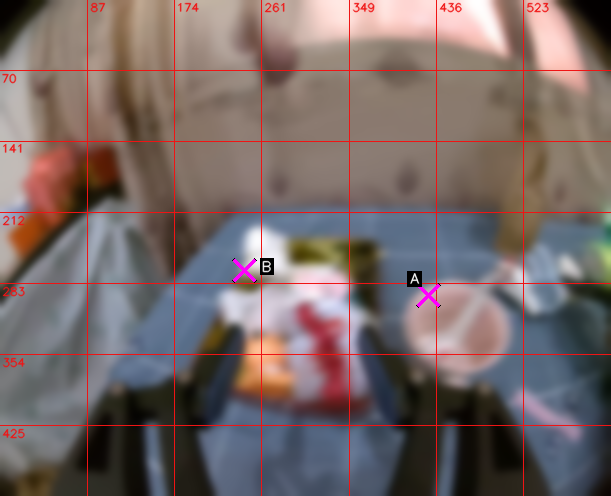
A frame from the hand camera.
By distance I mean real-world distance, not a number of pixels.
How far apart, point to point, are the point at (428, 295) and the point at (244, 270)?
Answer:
0.219 metres.
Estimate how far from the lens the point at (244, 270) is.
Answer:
0.303 metres.
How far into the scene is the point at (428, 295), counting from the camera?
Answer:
0.201 metres.
